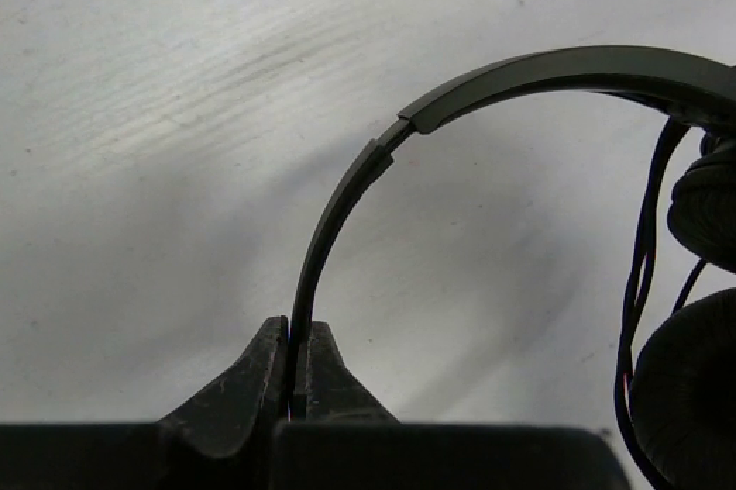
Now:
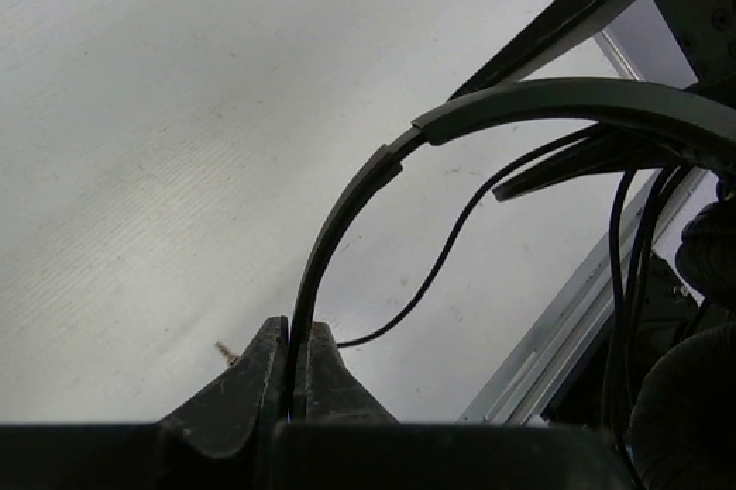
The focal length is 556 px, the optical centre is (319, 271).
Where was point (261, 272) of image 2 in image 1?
[456, 380]
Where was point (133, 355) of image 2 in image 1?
hidden
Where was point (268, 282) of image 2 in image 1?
[462, 396]
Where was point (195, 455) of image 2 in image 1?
on the gripper
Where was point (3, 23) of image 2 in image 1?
out of view
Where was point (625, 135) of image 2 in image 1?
moved
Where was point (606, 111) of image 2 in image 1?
moved
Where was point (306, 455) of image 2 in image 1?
on the gripper
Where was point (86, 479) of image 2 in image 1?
on the gripper
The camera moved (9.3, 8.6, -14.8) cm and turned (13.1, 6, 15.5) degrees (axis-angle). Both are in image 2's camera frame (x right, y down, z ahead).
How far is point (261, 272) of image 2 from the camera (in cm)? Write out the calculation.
Match in image 1: (456, 380)
Lens distortion: small
Corrected for the turn = (456, 380) rotated by (-13.1, -6, -15.5) degrees = (446, 479)
Disparity in y = 479 − 272 = 207 px
Pixels from centre = 479 − 271 = 208 px
Depth = (focal length × move down − pixels from centre × move ahead) / disparity = (556 × 8.6 − 208 × (-14.8)) / 207 = (4781.6 − (-3078.4)) / 207 = 7860 / 207 = 38.0 cm
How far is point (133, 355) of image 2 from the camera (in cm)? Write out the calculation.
Match in image 1: hidden, so can't triangulate
Estimated depth ≈ 34.2 cm
